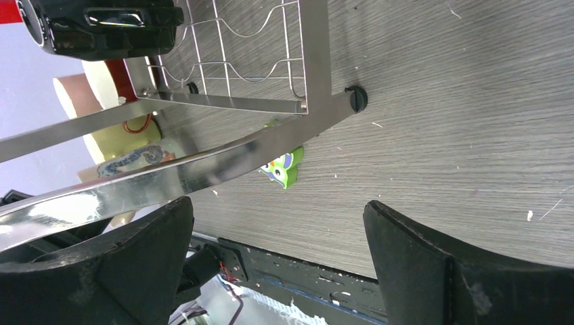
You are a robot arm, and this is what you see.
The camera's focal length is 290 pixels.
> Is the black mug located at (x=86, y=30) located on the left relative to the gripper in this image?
Yes
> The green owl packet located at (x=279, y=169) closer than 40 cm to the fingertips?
Yes
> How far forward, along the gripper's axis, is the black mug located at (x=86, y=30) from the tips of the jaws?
It's 16.6 cm.
